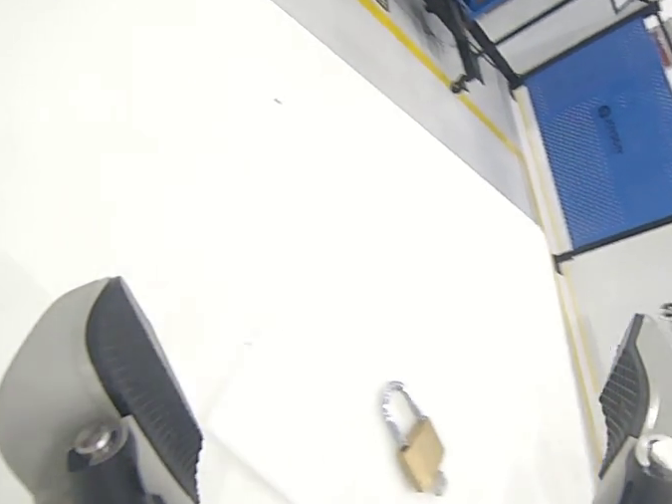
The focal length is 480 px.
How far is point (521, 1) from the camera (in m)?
3.045
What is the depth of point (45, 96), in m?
0.201
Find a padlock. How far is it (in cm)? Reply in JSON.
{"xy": [421, 451], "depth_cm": 35.7}
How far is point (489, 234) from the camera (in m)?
0.585
